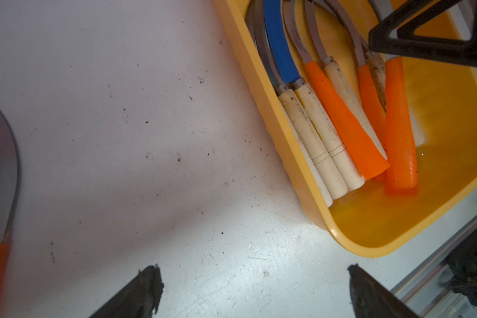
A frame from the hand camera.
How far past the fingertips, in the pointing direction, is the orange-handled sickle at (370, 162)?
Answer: 12.7 centimetres
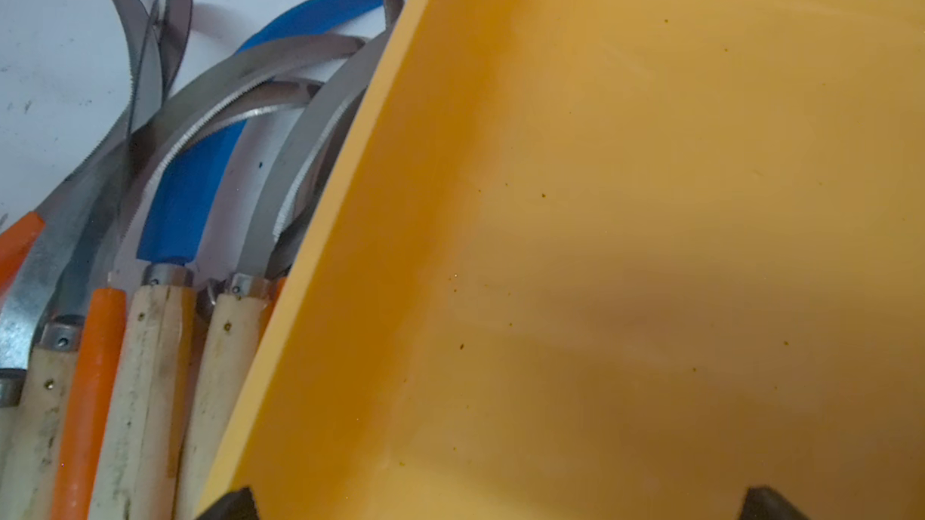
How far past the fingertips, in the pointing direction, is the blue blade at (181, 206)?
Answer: 13.0 centimetres
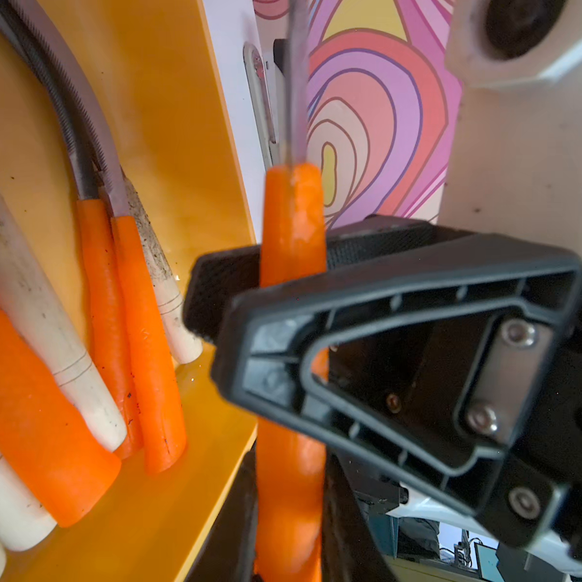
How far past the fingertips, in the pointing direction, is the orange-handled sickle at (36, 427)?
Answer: 3.5 centimetres
